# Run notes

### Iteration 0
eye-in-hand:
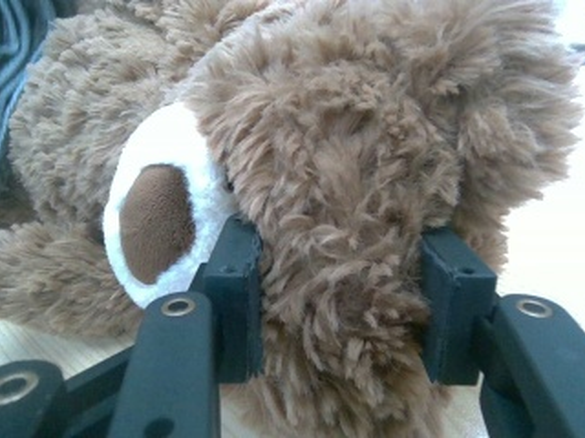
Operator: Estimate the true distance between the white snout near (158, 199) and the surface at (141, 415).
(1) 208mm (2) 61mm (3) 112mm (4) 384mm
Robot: (2)
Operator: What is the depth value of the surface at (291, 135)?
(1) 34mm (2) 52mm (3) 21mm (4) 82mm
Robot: (4)

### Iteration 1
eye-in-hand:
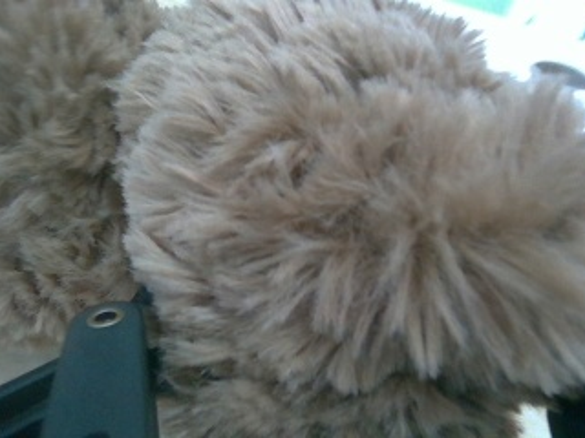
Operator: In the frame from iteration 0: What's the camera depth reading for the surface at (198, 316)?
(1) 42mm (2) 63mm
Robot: (2)
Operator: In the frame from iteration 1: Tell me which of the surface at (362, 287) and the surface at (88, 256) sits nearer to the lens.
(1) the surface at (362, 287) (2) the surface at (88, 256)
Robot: (1)
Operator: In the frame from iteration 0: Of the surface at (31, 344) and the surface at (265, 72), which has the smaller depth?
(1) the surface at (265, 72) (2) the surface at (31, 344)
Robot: (1)
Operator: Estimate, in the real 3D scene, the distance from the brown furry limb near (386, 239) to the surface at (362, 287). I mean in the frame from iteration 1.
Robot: 8mm.
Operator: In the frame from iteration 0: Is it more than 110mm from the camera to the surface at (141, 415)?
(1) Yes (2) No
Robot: (2)
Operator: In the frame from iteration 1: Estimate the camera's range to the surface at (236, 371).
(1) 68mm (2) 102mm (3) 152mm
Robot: (1)
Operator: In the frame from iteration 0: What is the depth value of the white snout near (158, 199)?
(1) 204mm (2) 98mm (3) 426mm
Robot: (2)
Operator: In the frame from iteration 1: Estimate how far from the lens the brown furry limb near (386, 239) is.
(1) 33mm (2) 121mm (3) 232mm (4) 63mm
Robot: (4)
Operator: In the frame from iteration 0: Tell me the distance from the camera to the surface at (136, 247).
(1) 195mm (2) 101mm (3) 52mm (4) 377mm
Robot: (2)
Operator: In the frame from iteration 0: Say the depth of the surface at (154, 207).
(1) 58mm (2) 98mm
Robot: (2)
